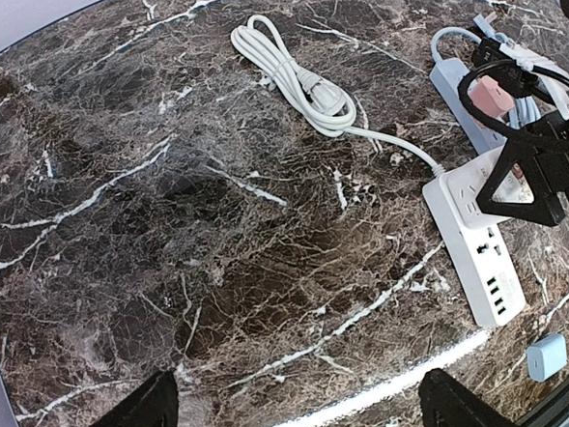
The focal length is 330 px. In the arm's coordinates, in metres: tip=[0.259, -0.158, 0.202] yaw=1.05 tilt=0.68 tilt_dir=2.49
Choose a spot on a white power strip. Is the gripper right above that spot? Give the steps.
White power strip: at (478, 251)
Spot straight below the gripper: (278, 334)
Offset right in the image ≈ 0.187 m
Offset up in the image ≈ 0.067 m
Image right, in the arm's axes = (cos(yaw), sin(yaw)) = (cos(1.05), sin(1.05)) = (0.498, 0.867)
Image up, in the arm's axes = (-sin(yaw), cos(yaw)) = (-0.867, 0.498)
Move = offset right × image right + offset up × image up = 0.187 × (0.498, 0.867) + 0.067 × (-0.867, 0.498) = (0.035, 0.195) m
Target = tip + move = (0.259, -0.158) + (0.035, 0.195) = (0.294, 0.037) m
Length of the move = √(0.035² + 0.195²) = 0.198 m
Lined up (within 0.02 m)? 0.198 ≥ 0.02, so no
